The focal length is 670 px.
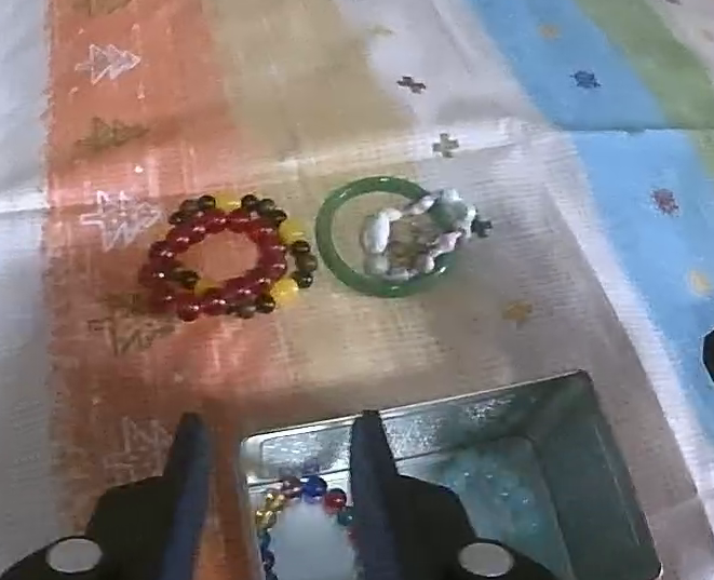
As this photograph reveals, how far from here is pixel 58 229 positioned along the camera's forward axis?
320 mm

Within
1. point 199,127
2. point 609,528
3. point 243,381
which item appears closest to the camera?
point 609,528

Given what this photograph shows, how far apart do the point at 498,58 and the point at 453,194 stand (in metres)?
0.145

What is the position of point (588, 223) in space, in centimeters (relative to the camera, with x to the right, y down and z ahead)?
(13.7, -3.8, 37.4)

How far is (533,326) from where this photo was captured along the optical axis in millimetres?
332

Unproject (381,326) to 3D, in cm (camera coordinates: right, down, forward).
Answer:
(1.2, 1.8, 32.3)

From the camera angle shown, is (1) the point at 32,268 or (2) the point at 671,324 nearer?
(1) the point at 32,268

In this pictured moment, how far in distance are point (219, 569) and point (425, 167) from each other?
0.243 metres

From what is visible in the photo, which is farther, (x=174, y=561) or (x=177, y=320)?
(x=177, y=320)

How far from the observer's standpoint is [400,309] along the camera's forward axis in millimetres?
331

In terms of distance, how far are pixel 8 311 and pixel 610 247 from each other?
1.073ft

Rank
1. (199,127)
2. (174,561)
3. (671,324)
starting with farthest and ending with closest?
(199,127), (671,324), (174,561)

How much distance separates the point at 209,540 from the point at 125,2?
1.217 ft

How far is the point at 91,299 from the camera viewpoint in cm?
30.2

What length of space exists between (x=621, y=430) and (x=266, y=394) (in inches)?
6.80

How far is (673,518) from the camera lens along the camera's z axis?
0.277 meters

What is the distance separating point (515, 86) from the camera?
1.409 ft

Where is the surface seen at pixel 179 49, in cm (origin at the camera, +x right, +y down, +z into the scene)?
(-11.4, -16.0, 40.7)

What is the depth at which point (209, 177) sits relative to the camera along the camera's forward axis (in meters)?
0.354

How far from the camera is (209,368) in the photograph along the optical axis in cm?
29.6

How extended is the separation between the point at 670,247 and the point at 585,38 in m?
0.202

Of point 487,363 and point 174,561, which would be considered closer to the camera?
point 174,561

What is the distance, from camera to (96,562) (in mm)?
76
